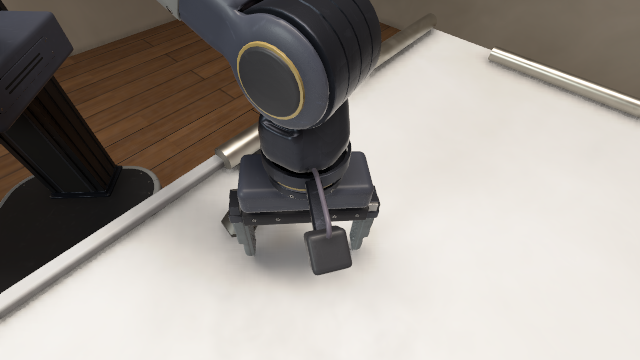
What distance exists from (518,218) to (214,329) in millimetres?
402

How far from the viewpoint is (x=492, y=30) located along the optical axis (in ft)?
6.573

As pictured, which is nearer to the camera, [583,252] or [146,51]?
[583,252]

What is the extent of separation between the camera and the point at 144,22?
218.0cm

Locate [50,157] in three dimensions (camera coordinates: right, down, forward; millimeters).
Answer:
(-754, -63, 859)

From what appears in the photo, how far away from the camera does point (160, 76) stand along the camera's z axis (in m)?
1.863

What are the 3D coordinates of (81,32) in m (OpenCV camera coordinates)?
(-1.501, -0.928, 1.932)

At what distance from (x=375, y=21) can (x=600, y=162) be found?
53.1 cm

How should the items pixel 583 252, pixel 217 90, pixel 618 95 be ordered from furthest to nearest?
pixel 217 90, pixel 618 95, pixel 583 252

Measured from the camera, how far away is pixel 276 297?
1.097 feet

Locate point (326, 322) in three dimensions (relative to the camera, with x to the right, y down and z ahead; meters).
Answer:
(0.007, 0.149, 0.321)

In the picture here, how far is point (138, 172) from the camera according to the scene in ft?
3.503

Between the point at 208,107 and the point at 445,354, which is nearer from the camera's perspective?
the point at 445,354

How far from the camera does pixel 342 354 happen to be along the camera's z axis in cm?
30.3

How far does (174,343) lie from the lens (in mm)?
302

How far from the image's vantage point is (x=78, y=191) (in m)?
0.981

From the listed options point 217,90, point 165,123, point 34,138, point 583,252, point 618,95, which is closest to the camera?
point 583,252

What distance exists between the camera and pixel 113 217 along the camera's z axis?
0.951 meters

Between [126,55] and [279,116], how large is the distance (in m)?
2.333

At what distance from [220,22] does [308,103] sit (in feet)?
0.195

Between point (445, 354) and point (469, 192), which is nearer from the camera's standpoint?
point (445, 354)

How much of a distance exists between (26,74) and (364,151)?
59.3 centimetres

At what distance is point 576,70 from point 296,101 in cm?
237.0
